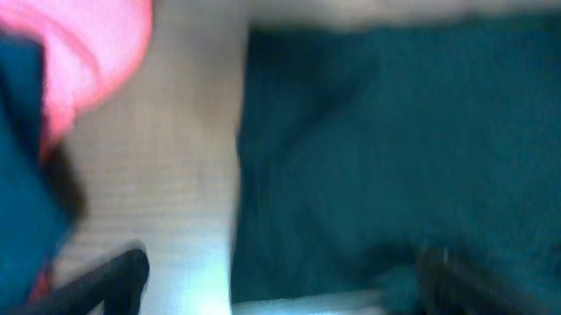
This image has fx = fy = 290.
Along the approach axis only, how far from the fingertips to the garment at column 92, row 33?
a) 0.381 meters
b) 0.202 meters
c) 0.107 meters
b
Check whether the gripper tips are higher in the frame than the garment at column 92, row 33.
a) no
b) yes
a
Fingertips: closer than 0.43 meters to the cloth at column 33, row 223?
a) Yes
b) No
a
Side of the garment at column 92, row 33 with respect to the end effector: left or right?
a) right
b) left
b
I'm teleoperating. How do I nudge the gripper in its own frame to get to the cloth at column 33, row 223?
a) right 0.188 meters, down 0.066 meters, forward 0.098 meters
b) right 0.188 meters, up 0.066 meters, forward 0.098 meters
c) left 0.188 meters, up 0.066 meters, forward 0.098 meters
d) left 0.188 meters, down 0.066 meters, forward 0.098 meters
d
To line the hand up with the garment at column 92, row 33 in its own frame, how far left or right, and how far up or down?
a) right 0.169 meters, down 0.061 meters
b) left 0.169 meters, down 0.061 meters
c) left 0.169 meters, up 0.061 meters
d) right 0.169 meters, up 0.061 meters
c
